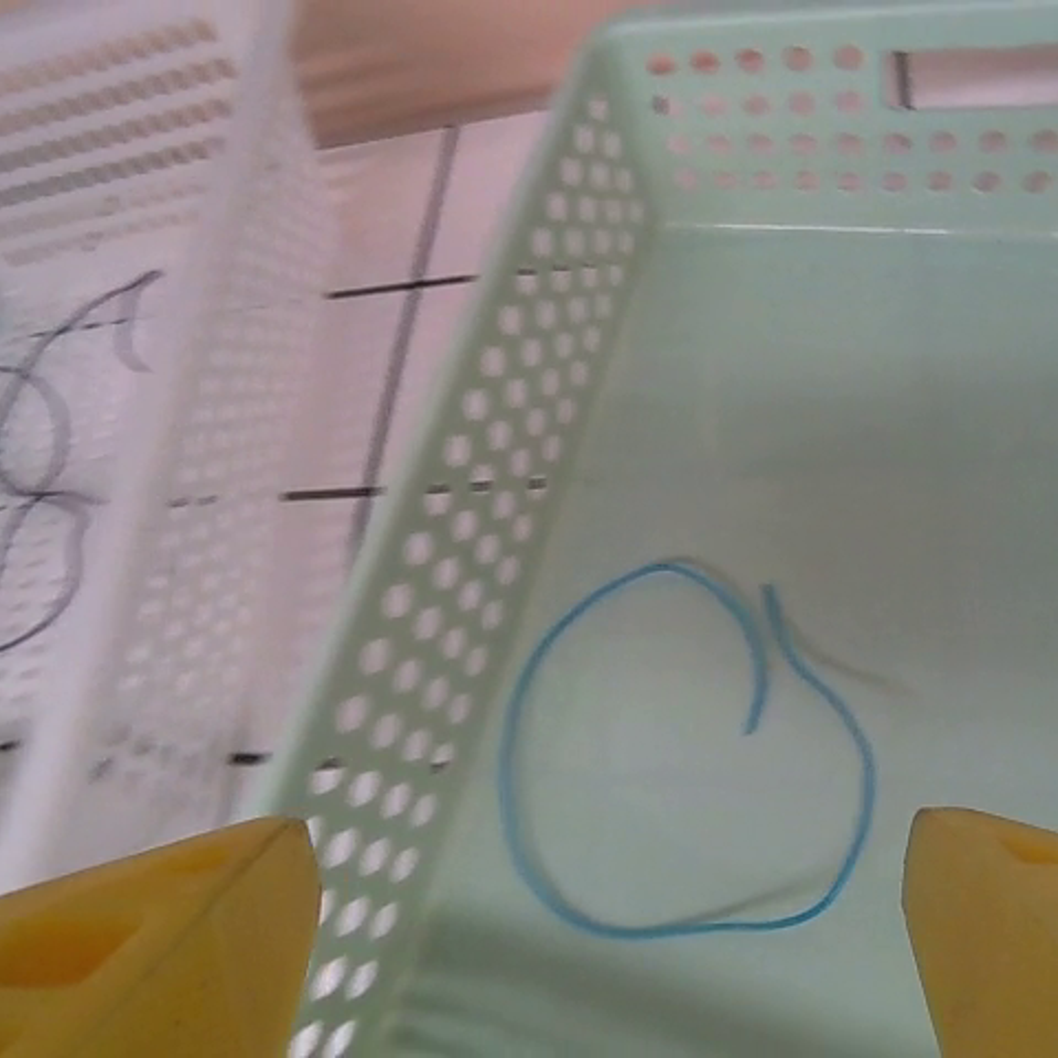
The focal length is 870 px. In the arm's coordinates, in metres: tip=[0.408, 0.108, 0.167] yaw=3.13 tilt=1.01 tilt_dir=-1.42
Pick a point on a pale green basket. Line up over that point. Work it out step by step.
Pale green basket: pixel (812, 133)
Where the gripper would land: (763, 965)
Gap right in the image ≈ 0.048 m
Gap up in the image ≈ 0.242 m
Image right, in the arm's axes = (cos(yaw), sin(yaw)) = (cos(3.13), sin(3.13)) = (-1.000, 0.012)
Image up, in the arm's axes = (-sin(yaw), cos(yaw)) = (-0.012, -1.000)
Move = gap right · image right + gap up · image up = 0.048 · (-1.000, 0.012) + 0.242 · (-0.012, -1.000) = (-0.051, -0.241) m
New position = tip + move = (0.408, 0.108) + (-0.051, -0.241) = (0.357, -0.133) m
Length of the move = √((-0.051)² + (-0.241)²) = 0.246 m
Lined up already (within 0.02 m)? 0.246 ≥ 0.02, so no
